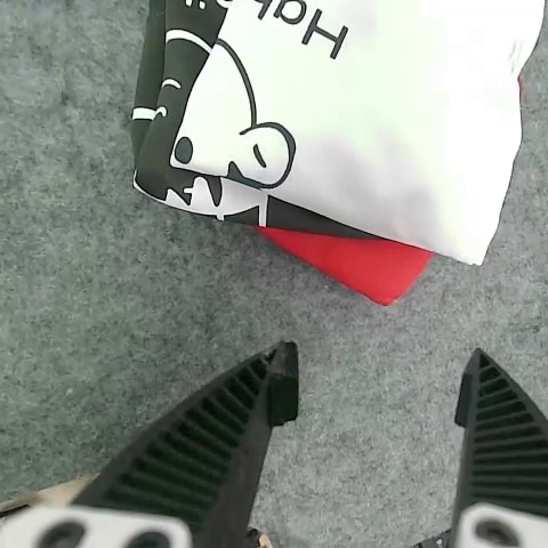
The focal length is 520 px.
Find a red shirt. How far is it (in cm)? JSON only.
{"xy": [356, 264], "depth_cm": 25.7}
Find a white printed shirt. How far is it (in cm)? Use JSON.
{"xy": [399, 103], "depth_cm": 21.2}
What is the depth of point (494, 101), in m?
0.217
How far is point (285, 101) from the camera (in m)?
0.213
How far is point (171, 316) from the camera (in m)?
0.259
